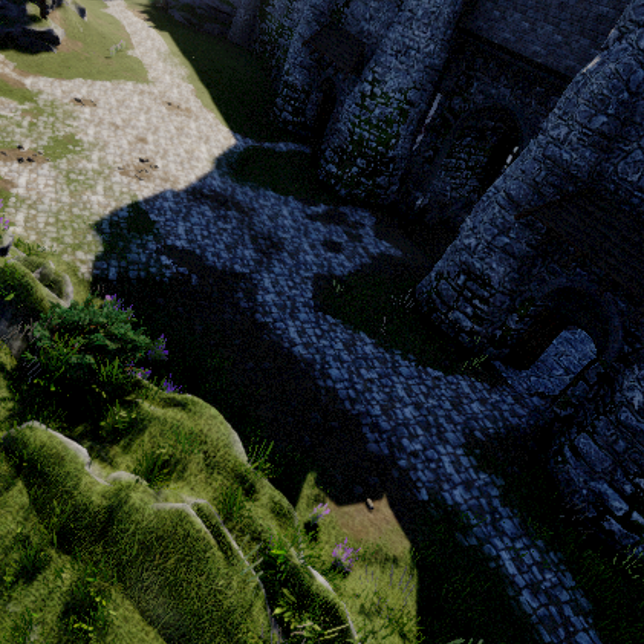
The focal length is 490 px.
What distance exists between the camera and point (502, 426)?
16.4 metres

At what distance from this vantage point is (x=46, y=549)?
21.4 ft

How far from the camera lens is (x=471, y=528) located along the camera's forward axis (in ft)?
42.1

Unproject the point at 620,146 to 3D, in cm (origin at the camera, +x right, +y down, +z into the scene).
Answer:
(830, -494, 1546)

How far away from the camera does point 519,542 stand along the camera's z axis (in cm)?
1307

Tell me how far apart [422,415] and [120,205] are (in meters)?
13.4

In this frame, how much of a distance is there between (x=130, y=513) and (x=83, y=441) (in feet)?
6.95

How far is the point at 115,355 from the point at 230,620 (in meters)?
5.45

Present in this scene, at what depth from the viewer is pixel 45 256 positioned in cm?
1424

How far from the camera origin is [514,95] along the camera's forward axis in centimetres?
2255

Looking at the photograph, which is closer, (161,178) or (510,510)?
(510,510)

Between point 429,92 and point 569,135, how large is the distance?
1110 centimetres

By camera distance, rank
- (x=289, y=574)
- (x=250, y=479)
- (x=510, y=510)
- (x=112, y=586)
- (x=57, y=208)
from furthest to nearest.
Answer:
(x=57, y=208) → (x=510, y=510) → (x=250, y=479) → (x=289, y=574) → (x=112, y=586)

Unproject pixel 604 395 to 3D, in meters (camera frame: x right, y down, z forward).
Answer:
(8.14, 2.22, 15.53)

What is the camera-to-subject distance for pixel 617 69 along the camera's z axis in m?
15.3

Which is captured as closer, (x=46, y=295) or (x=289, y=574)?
(x=289, y=574)

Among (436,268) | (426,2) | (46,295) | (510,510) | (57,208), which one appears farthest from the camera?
(426,2)

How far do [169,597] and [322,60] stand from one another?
3037 cm

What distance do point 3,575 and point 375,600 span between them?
7.04 m

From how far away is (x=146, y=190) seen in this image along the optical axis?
19809 mm

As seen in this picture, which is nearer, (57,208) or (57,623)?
(57,623)

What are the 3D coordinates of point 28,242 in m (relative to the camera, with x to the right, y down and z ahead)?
(-9.35, -2.51, 14.55)

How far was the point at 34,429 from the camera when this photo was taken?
25.3ft
